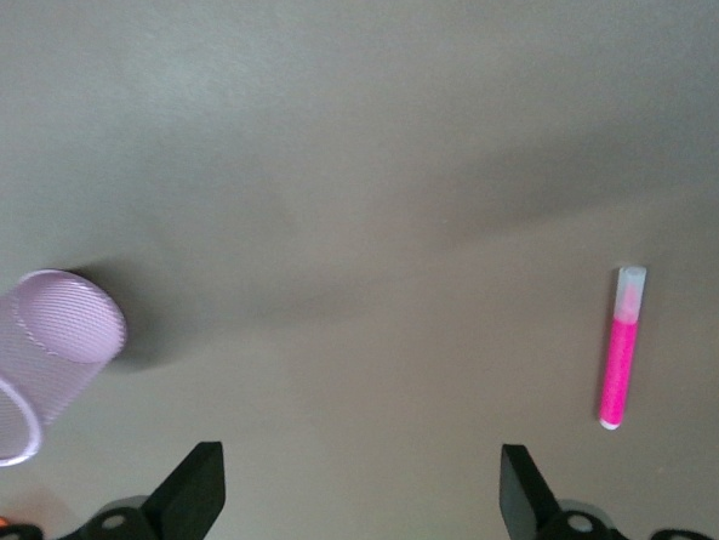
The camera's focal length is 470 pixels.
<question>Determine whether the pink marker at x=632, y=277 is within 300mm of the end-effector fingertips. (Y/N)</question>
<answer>Y</answer>
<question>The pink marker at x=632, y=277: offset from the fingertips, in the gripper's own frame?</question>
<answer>right by 163mm, up by 62mm, forward by 140mm</answer>
